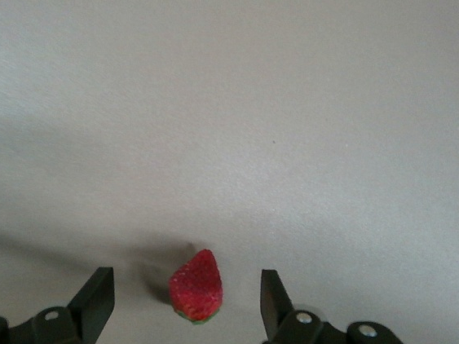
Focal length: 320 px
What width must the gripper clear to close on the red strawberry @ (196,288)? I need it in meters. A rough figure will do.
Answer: 0.03
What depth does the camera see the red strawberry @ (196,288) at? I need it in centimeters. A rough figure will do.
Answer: 16
